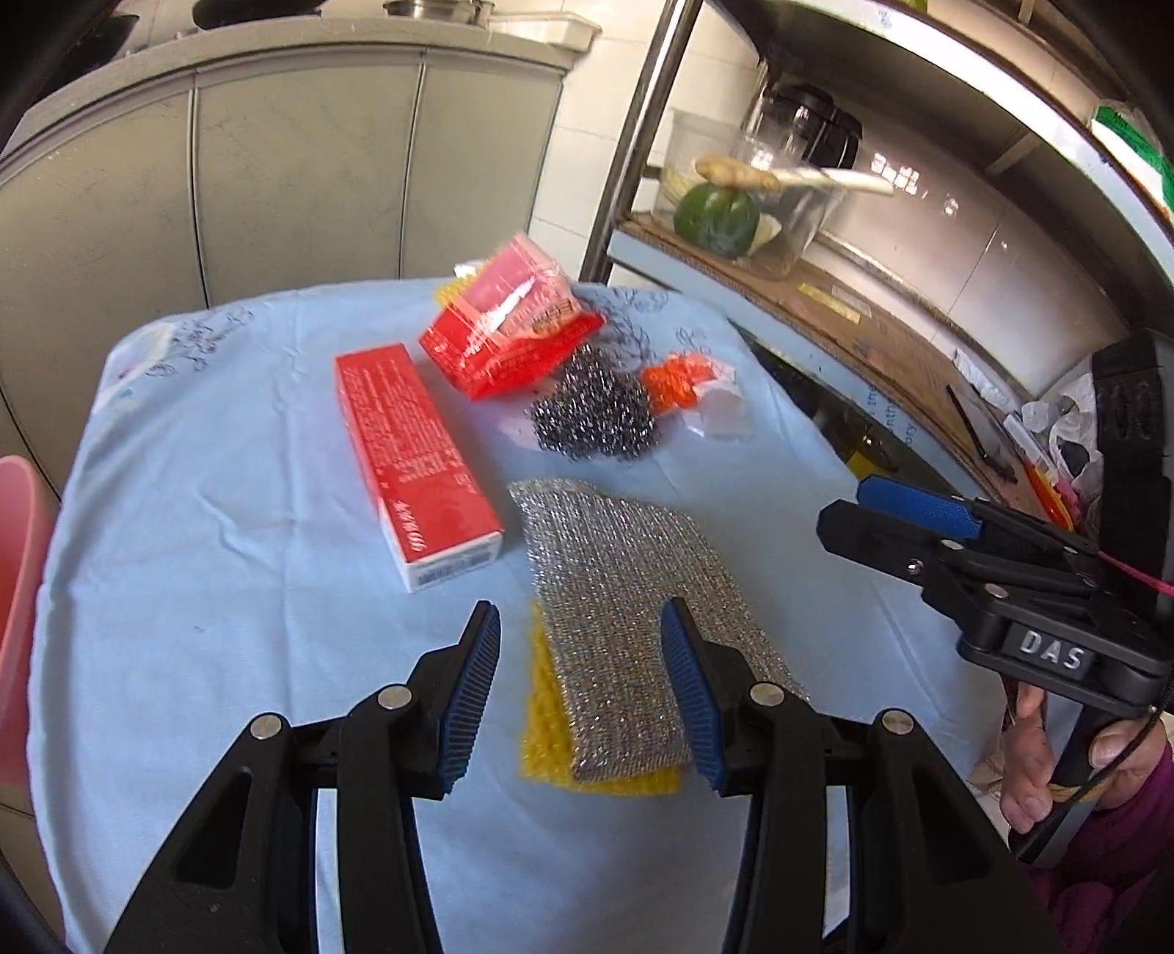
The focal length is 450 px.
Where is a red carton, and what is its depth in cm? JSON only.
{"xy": [410, 456], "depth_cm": 18.4}
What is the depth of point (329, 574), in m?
0.16
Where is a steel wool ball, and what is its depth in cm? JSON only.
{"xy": [593, 407], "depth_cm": 22.3}
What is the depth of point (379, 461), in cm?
17.7
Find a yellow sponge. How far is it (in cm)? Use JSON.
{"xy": [544, 734], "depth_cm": 13.8}
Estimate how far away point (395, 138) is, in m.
0.54
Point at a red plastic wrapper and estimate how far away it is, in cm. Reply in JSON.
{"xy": [506, 331], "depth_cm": 22.9}
